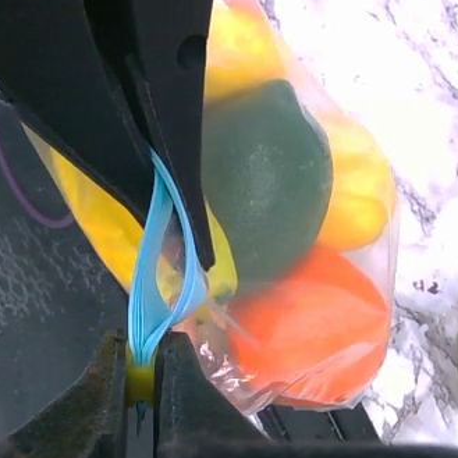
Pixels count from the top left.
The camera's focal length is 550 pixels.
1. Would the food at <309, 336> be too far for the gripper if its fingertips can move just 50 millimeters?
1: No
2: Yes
2
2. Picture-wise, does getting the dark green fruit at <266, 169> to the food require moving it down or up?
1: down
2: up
1
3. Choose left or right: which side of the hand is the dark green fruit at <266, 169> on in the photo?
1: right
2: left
1
